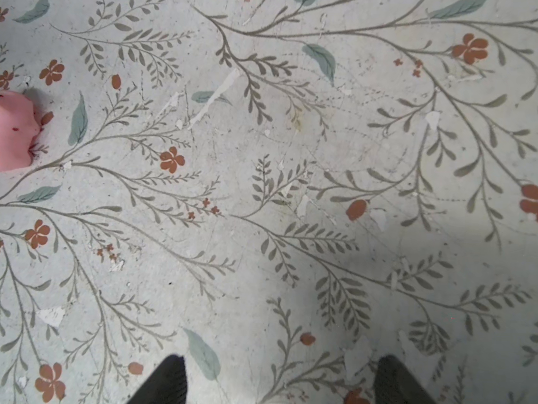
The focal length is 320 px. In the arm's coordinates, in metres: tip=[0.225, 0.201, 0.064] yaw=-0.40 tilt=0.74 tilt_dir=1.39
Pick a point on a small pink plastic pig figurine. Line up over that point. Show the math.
Small pink plastic pig figurine: pixel (2, 127)
Spot straight below the gripper: (300, 338)
Error right in the picture ~ -0.159 m
Error up in the picture ~ 0.100 m
Picture right, in the arm's axes = (cos(yaw), sin(yaw)) = (cos(-0.40), sin(-0.40)) = (0.921, -0.389)
Picture up, in the arm's axes = (-sin(yaw), cos(yaw)) = (0.389, 0.921)
Move = error right * picture right + error up * picture up = -0.159 * (0.921, -0.389) + 0.100 * (0.389, 0.921) = (-0.108, 0.154) m
Goal = tip + move = (0.225, 0.201) + (-0.108, 0.154) = (0.117, 0.355) m
Distance to move = sqrt((-0.108)**2 + 0.154**2) = 0.188 m
Lined up before moving (within 0.02 m)? 0.188 >= 0.02, so no
